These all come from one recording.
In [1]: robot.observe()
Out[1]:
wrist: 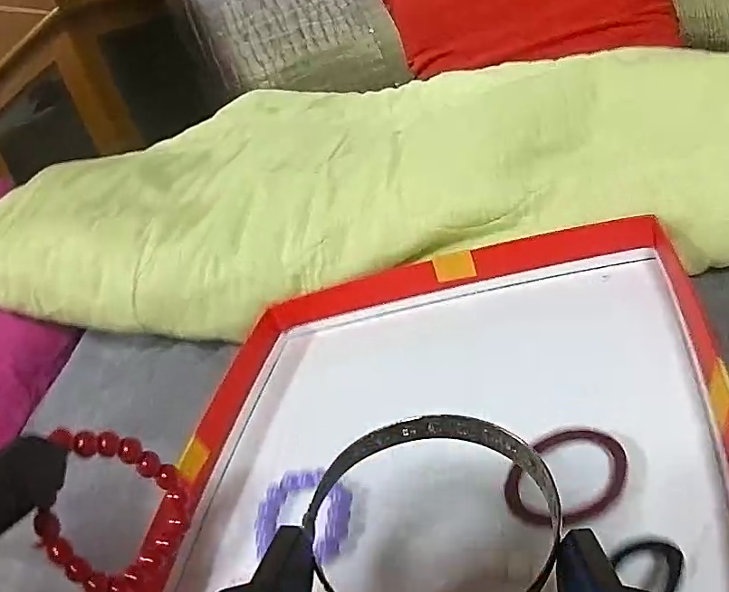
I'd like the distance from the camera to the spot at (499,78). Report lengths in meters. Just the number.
0.529
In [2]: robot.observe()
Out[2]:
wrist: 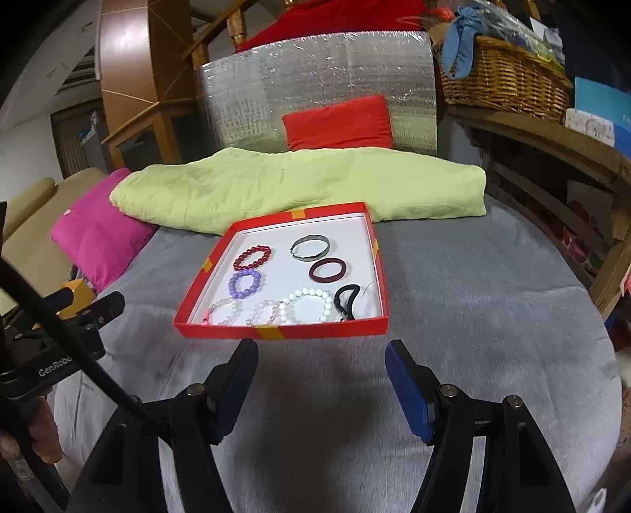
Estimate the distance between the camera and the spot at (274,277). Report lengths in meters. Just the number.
0.344
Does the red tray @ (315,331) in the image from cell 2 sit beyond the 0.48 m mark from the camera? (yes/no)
no
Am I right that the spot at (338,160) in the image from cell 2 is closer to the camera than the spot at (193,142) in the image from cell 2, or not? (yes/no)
yes
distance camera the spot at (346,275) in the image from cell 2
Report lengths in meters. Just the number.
0.324
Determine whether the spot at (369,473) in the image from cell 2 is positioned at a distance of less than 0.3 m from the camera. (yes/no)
yes
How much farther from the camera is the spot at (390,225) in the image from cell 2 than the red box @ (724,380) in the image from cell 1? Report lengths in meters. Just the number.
0.243
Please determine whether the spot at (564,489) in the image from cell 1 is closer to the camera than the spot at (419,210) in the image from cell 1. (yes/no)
yes
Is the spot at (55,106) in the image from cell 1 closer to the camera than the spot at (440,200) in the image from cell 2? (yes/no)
no
